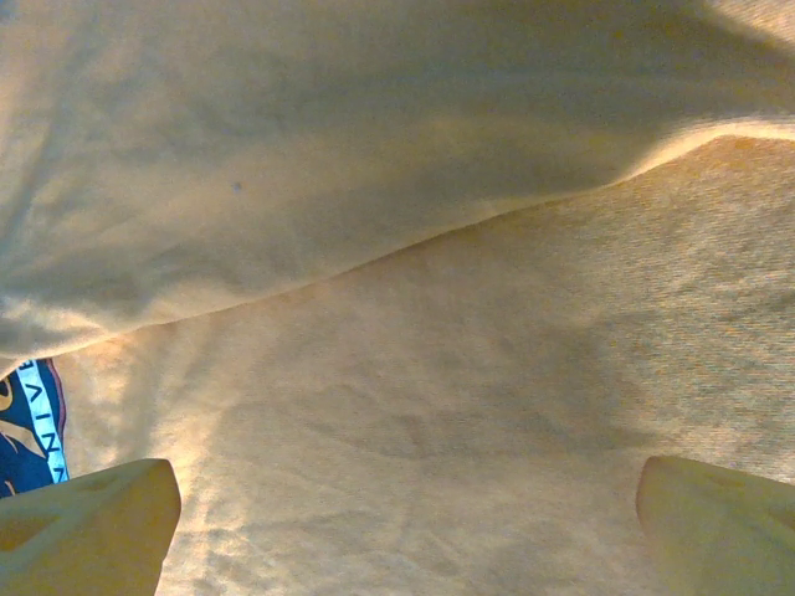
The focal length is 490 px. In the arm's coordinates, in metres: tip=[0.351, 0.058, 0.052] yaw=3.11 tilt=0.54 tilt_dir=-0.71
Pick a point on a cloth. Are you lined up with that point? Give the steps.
Cloth: pixel (404, 391)
Where the gripper would land: (471, 413)
Gap right in the picture ≈ -0.020 m
Gap up in the picture ≈ 0.003 m
Picture right, in the arm's axes = (cos(yaw), sin(yaw)) = (cos(3.11), sin(3.11)) = (-1.000, 0.032)
Picture up, in the arm's axes = (-sin(yaw), cos(yaw)) = (-0.032, -1.000)
Move = gap right × picture right + gap up × picture up = -0.020 × (-1.000, 0.032) + 0.003 × (-0.032, -1.000) = (0.020, -0.004) m
Goal = tip + move = (0.351, 0.058) + (0.020, -0.004) = (0.371, 0.054) m
Distance to move = √(0.020² + (-0.004)²) = 0.02040 m
Lined up (within 0.02 m)? 0.02040 ≥ 0.02, so no
